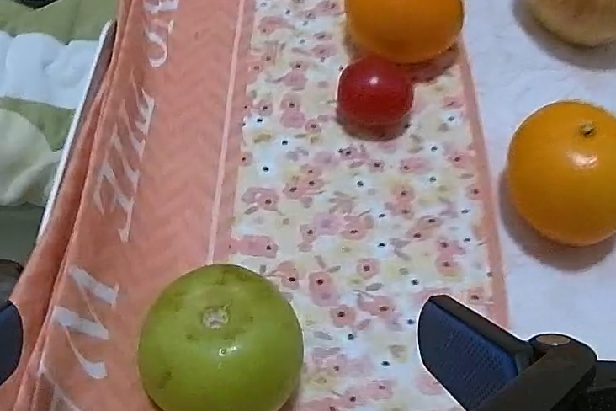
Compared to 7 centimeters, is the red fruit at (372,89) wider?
no
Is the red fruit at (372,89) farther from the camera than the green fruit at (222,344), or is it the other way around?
red fruit
